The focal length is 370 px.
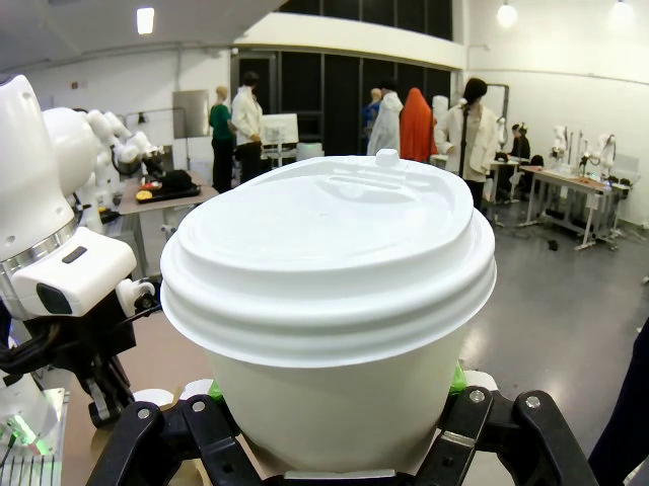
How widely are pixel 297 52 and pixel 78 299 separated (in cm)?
658.2

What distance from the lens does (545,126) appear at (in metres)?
5.659

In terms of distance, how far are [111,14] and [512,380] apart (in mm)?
5026

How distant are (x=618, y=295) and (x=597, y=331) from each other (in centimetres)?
87.3

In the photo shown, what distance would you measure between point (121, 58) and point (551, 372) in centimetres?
685.8

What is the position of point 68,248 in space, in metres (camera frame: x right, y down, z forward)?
(-0.180, -0.001, 0.218)

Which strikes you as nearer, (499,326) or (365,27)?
(499,326)

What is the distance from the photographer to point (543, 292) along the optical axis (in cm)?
284.3

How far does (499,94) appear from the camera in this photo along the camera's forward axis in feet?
20.912

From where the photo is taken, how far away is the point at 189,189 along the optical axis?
2.066 metres

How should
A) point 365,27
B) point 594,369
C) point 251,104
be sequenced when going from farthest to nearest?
point 365,27 > point 251,104 > point 594,369

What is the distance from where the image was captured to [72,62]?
4494 millimetres

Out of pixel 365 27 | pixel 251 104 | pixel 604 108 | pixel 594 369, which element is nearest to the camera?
pixel 594 369

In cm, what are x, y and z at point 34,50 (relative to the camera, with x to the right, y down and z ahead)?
(-392.4, -272.3, 333.0)

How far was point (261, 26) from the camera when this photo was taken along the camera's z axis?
5.394 meters

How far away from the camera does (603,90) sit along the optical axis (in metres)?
4.483

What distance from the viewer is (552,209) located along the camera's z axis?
187.45 inches

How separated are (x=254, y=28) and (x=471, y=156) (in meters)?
4.540

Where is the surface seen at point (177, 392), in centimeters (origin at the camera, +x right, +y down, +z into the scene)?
(-27.9, 27.1, 63.6)

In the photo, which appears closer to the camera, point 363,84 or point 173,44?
point 173,44

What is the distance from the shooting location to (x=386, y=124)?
3.601 m

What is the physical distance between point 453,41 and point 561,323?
22.098 feet

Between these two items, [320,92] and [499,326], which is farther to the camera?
[320,92]
